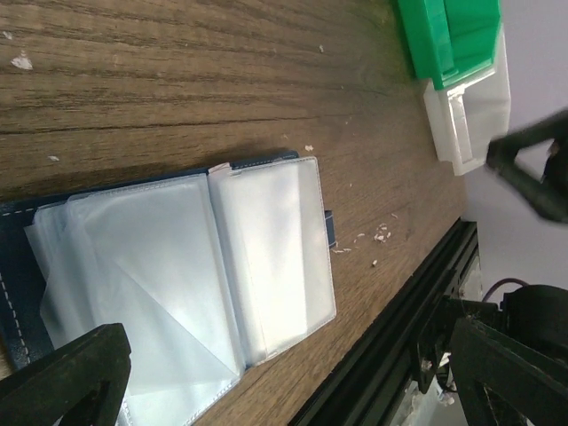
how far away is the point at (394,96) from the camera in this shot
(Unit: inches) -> 14.2 inches
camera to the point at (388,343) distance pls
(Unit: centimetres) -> 32.8 centimetres
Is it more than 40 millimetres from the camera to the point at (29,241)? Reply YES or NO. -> YES
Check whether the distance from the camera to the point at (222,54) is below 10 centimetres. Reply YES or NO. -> NO
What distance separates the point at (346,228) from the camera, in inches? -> 10.7 inches
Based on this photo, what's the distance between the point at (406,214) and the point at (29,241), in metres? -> 0.344 metres
